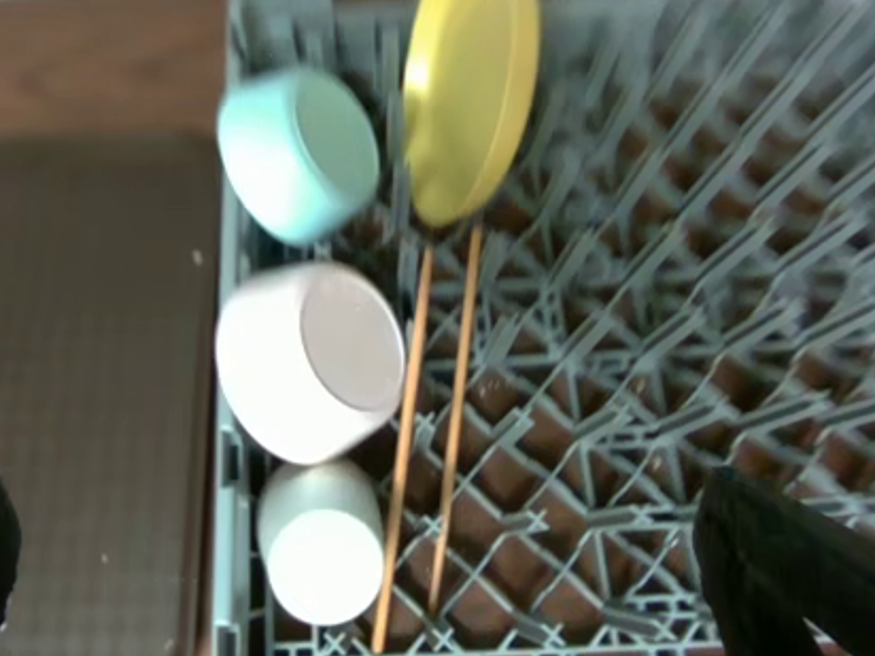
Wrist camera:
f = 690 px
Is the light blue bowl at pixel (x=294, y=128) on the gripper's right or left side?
My answer: left.

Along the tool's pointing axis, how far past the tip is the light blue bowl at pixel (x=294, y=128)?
Roughly 33.7 centimeters.

